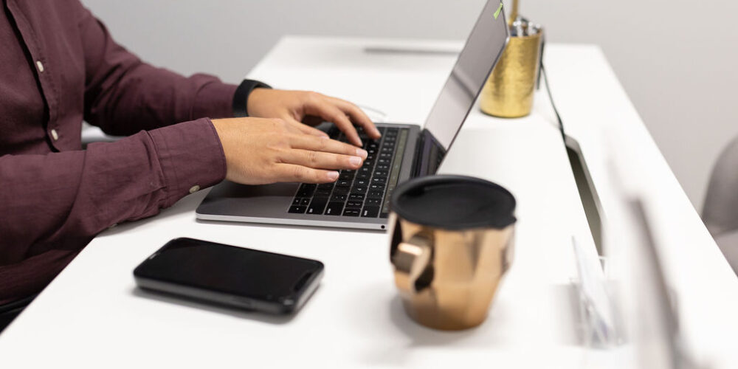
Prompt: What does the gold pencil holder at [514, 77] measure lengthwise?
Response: Approx. 111 millimeters

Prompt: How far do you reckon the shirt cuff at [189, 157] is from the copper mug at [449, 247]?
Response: Approx. 306 millimeters

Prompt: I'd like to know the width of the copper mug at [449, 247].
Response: Approx. 85 millimeters

